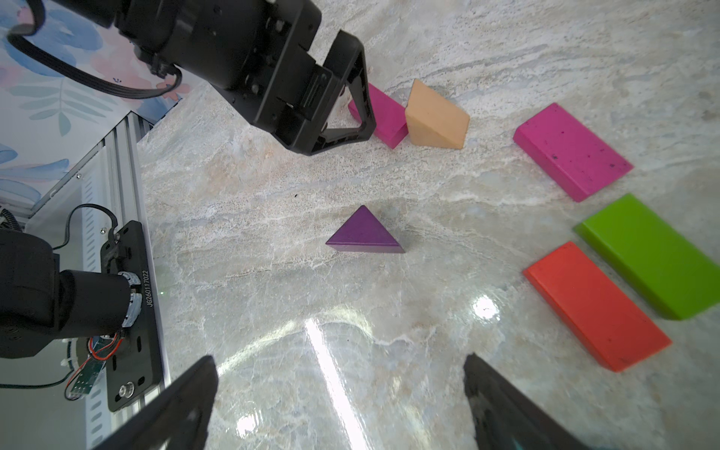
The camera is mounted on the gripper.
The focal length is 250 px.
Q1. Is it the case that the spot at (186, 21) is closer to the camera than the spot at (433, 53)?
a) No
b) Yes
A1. b

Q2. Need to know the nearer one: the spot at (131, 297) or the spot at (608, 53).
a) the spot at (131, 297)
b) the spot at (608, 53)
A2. b

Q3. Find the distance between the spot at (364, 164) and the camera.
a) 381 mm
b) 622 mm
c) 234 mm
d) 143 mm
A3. c

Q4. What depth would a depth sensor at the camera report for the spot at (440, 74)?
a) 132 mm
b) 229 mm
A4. b

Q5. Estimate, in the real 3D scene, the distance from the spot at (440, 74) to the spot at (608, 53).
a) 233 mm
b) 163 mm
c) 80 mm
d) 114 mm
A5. d

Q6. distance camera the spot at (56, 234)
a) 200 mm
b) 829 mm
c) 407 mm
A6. c

